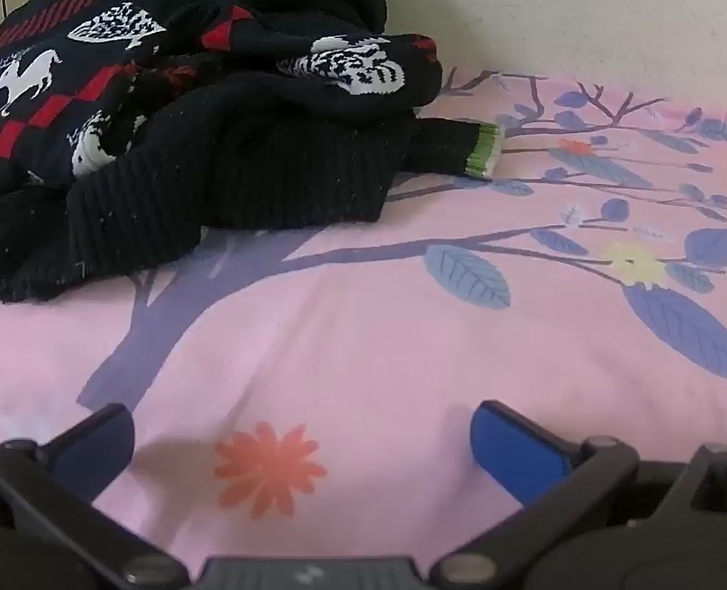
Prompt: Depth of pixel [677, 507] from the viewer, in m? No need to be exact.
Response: 0.07 m

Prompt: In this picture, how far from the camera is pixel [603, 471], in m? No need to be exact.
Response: 0.08 m

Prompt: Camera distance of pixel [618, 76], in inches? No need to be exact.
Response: 14 in

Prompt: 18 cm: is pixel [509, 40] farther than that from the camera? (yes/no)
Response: yes

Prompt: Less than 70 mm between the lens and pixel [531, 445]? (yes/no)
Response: no

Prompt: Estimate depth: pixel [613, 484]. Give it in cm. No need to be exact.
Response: 8 cm

